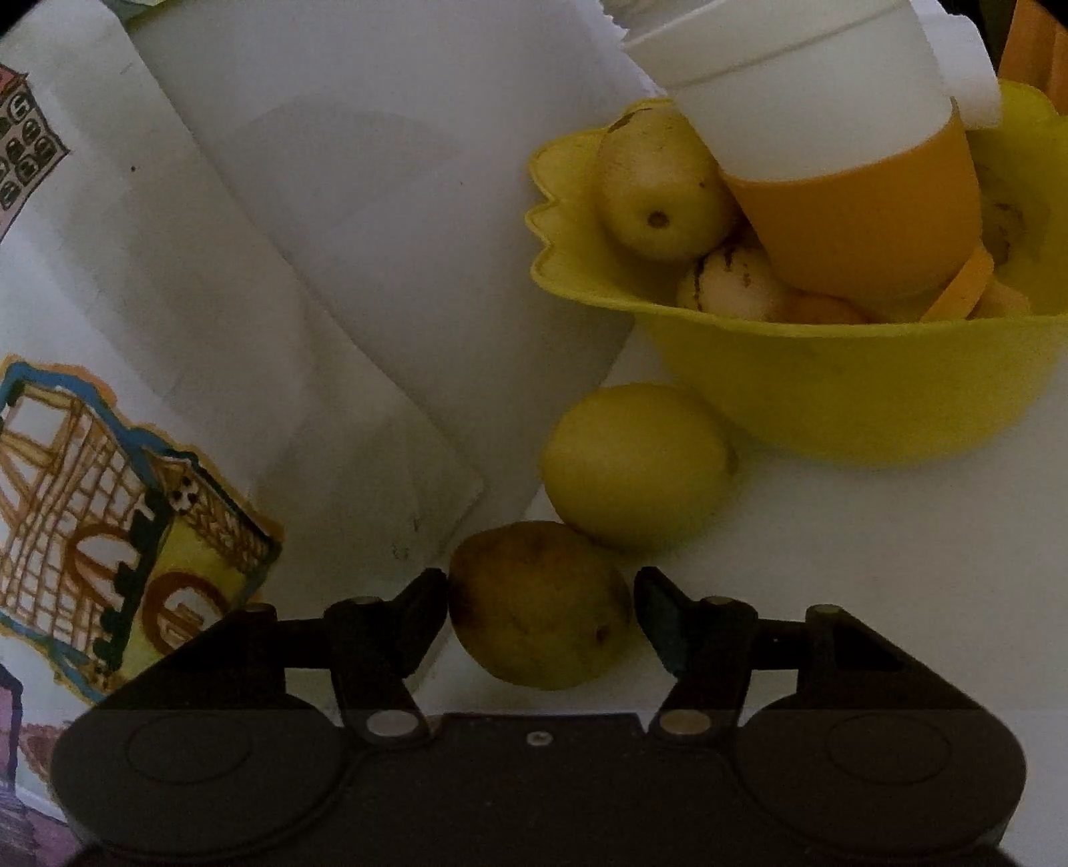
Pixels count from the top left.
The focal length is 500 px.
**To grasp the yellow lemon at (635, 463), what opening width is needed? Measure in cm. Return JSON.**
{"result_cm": 5.8}

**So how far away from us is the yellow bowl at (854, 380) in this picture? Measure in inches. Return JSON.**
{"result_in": 3.5}

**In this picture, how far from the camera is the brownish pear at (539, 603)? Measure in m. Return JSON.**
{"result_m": 0.124}

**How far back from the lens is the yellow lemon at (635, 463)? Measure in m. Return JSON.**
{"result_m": 0.140}

